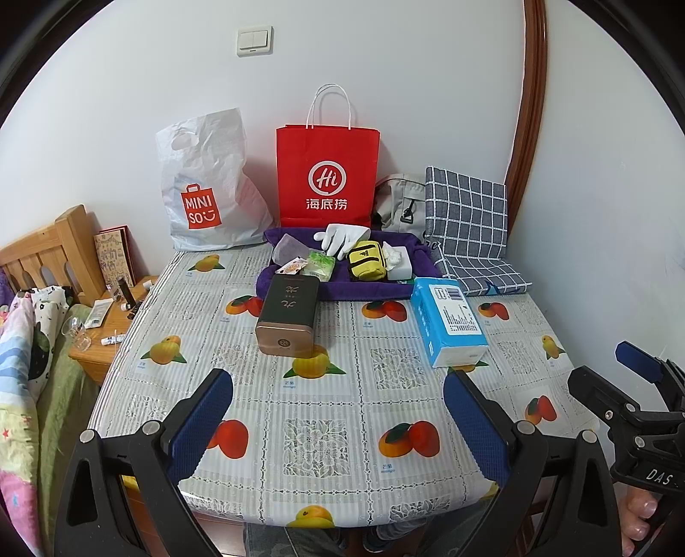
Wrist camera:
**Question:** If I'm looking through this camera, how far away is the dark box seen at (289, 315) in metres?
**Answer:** 0.360 meters

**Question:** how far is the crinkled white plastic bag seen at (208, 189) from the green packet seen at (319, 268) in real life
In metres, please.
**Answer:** 0.281 meters

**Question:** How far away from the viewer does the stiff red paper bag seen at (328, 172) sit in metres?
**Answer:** 0.542 meters

